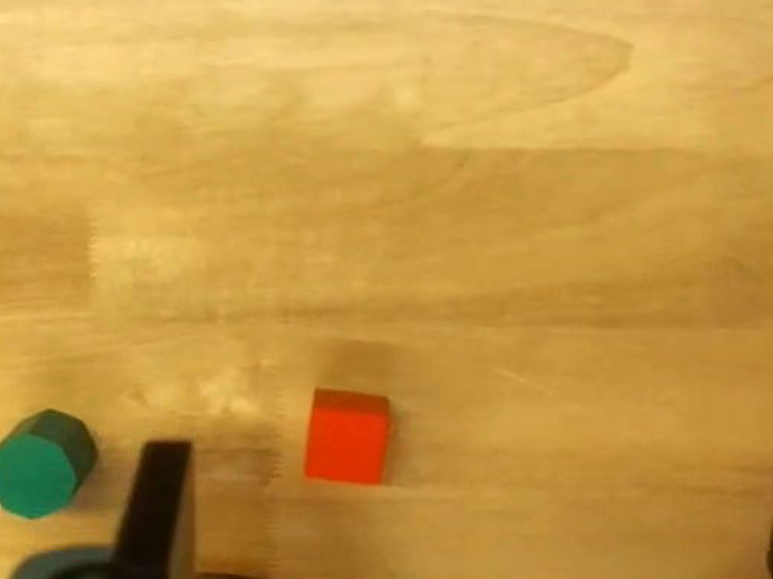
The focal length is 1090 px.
Operator: Which direction, left or right, in the image should the green block @ 34,474 be carried to place it onto the red block @ 347,437?
Robot: Right.
Operator: Looking at a transparency of this image from the side where it reads correctly, is the green block @ 34,474 to the left or right?
Robot: Left.
